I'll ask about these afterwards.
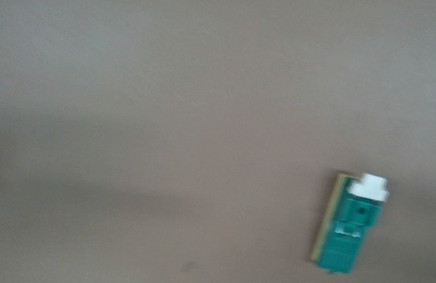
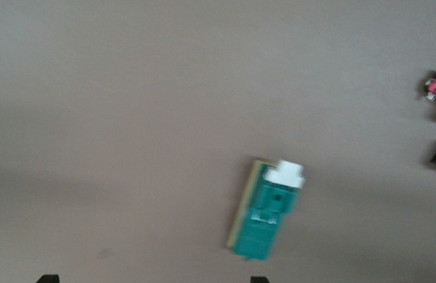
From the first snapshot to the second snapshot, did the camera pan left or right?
right

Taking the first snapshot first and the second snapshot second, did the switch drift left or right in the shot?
left

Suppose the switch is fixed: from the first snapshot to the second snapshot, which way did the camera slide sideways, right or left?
right

